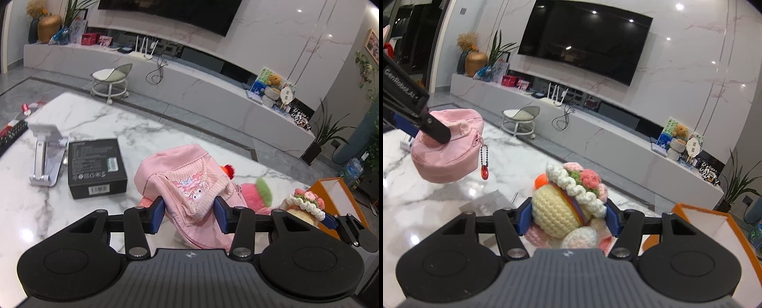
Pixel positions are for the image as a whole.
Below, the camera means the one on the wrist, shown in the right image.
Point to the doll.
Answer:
[565, 208]

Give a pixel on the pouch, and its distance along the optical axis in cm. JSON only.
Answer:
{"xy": [446, 149], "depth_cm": 14.4}

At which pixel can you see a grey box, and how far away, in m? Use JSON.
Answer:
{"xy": [487, 204], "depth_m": 0.252}

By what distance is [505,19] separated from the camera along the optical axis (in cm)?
157.6

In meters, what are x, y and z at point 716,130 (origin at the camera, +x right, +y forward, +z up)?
(1.302, 1.162, 0.256)

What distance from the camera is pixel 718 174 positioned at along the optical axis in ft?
4.114

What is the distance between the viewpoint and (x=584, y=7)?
3.827 feet

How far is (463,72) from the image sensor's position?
6.223 ft

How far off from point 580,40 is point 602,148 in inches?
38.36

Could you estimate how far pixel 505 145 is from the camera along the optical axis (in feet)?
1.549

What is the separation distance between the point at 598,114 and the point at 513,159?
51.12 inches

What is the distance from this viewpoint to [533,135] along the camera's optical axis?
148.1cm

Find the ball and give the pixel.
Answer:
(541, 180)

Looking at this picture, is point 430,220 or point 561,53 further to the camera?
point 561,53

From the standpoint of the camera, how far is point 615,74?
1305 millimetres

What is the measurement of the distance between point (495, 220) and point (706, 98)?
1693mm

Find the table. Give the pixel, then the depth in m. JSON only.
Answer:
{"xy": [430, 201], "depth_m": 0.226}

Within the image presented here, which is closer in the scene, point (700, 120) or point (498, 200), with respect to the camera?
point (498, 200)

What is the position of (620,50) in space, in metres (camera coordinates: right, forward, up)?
(0.409, 1.218, 0.889)

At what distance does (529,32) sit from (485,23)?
37.88 inches

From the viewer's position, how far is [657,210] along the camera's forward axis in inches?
44.28

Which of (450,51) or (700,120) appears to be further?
(450,51)
